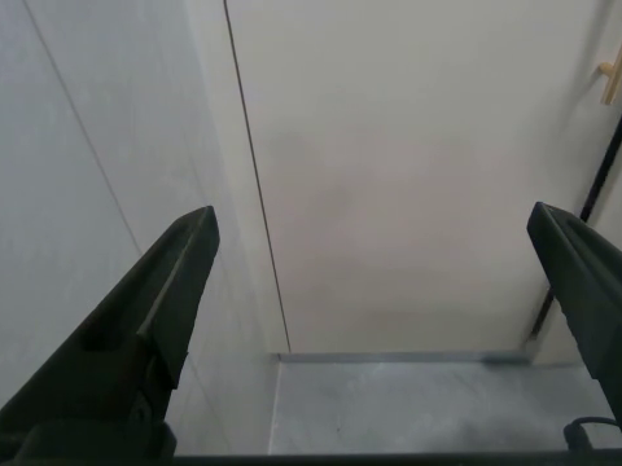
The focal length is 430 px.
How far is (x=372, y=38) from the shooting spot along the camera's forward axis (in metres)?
0.360

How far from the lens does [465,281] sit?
55.8 cm

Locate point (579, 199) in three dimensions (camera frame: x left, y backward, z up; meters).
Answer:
(-0.313, -0.467, 0.038)

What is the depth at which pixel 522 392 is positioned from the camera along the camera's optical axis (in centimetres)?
70.2

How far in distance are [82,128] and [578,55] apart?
15.67 inches

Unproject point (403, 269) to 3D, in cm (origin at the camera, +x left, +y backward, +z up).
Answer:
(-12.1, -54.5, -4.9)

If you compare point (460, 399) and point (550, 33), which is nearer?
point (550, 33)

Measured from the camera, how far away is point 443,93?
0.391m

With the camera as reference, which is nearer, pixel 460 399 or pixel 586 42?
pixel 586 42

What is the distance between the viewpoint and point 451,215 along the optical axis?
0.484 m

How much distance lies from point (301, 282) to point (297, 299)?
1.42 inches

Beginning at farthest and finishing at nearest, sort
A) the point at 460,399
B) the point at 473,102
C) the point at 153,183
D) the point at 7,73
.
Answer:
the point at 460,399
the point at 473,102
the point at 153,183
the point at 7,73

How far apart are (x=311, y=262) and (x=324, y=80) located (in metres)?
0.233

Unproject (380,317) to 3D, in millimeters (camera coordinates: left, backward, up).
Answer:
(-102, -611, -124)

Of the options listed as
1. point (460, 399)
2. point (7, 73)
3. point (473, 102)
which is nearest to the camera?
point (7, 73)

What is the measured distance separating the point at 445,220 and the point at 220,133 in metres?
0.268

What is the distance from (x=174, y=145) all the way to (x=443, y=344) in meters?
0.521

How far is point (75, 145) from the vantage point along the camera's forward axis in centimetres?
20.8

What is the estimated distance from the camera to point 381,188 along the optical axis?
0.461 meters

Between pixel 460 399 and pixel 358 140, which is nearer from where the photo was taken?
pixel 358 140

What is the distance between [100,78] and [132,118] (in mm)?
34

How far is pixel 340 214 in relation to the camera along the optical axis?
487mm

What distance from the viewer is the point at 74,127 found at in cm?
20.7
